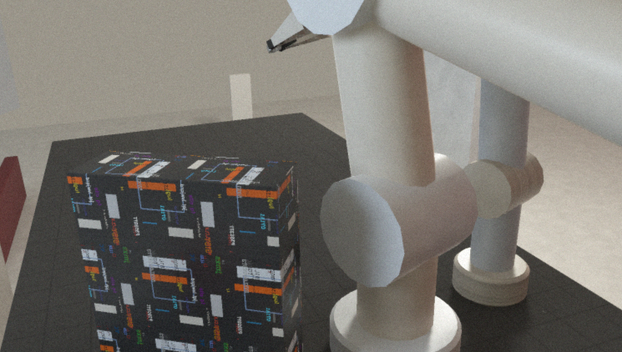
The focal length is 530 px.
For this image, is the camera closer to the surface at (341, 346) or not, when compared with the surface at (200, 201)? No
For this image, is the camera closer to the box located at (192, 264) or not, when compared with the surface at (403, 344)? Yes
For this image, determine the depth of the surface at (99, 208). (in m) No need to be exact. Digits only. 0.40
